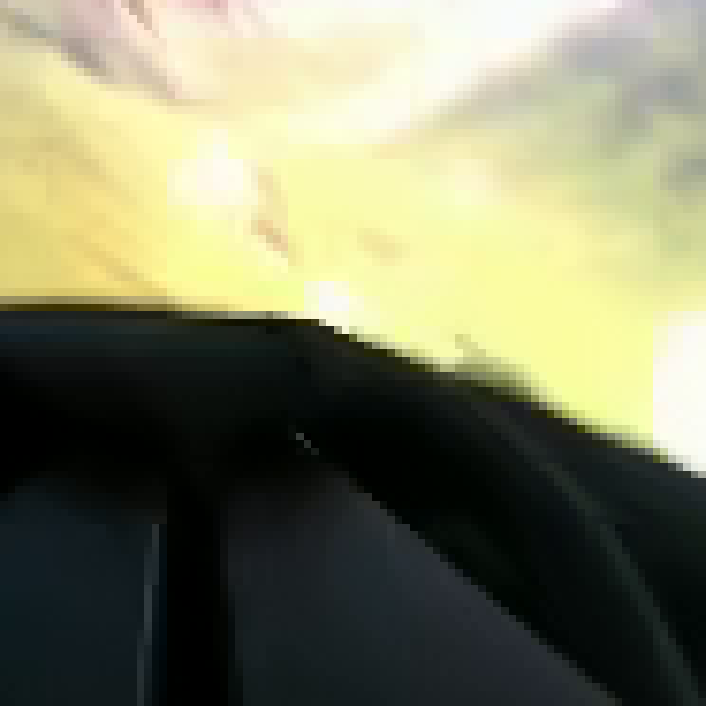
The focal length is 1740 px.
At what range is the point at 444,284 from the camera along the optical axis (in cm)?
71.3

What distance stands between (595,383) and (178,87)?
0.233 metres

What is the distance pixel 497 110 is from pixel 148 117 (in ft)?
0.510

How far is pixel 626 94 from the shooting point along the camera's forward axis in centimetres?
72.2

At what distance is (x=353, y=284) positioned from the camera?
71.6 centimetres

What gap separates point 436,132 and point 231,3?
0.386 ft

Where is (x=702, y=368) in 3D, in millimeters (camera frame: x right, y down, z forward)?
(130, 5, 672)

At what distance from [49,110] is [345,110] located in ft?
0.451

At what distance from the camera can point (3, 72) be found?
790 millimetres

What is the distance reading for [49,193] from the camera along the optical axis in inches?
29.93

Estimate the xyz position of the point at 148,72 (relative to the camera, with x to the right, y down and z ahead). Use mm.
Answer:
(-92, -127, 777)

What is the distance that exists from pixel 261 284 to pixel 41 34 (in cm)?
17.5

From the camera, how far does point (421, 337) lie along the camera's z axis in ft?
2.300

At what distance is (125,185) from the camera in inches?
29.74

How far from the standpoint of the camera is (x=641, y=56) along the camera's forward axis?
0.727m

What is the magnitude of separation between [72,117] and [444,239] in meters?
0.182

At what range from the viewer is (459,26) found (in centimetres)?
75.0

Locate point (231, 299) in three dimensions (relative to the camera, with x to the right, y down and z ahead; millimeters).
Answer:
(-50, -22, 720)
